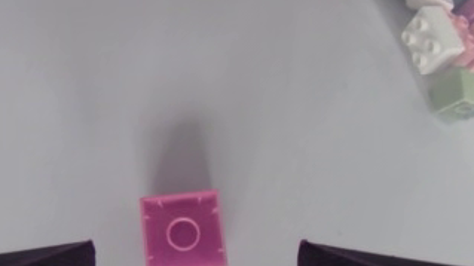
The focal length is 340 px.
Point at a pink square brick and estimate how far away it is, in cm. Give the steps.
Position in the image: (182, 232)
Endpoints: (142, 237), (221, 229)
Size in the image = √((221 − 142)² + (237 − 229)²) = 79 px
Physical size ≈ 3.1 cm
Distance from the camera = focal length × physical size / size in the image = 340 × 3.1 / 79 = 13.3 cm
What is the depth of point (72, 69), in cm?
17.1
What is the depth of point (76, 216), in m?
0.151
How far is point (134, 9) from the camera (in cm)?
18.2
